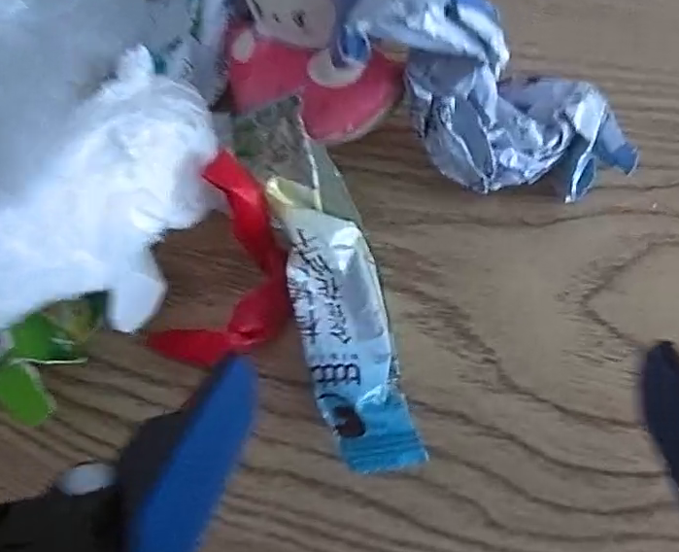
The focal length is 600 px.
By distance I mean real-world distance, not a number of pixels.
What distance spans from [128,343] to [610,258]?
0.140 meters

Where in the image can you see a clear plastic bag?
(57,112)

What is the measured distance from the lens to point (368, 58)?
13.2 cm

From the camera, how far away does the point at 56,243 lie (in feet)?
0.425

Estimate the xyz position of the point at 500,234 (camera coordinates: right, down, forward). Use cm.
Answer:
(4.4, -1.1, 16.0)

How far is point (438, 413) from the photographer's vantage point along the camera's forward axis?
0.468 ft

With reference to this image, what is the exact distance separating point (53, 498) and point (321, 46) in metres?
0.123

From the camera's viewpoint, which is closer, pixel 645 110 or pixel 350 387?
pixel 350 387

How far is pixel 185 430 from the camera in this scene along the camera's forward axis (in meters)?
0.091

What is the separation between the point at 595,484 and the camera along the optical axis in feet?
0.414

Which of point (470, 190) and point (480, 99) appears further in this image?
point (470, 190)

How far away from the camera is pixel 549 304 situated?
14.8cm

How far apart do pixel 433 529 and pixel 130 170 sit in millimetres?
110

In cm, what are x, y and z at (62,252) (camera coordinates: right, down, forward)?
(-6.6, -0.4, 13.0)

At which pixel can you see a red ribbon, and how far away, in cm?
(252, 228), 15.1 cm

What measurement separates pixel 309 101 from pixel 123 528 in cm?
11.7

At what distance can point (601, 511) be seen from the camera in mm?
123

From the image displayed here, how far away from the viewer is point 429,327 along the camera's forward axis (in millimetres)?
153

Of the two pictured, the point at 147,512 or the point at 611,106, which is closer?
the point at 147,512
